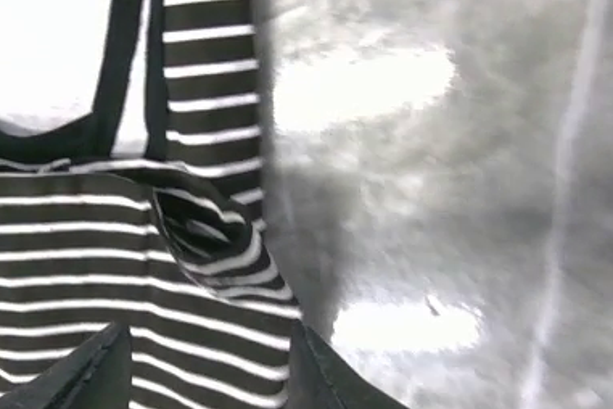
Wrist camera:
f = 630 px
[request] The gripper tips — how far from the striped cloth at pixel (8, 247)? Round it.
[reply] 11 centimetres
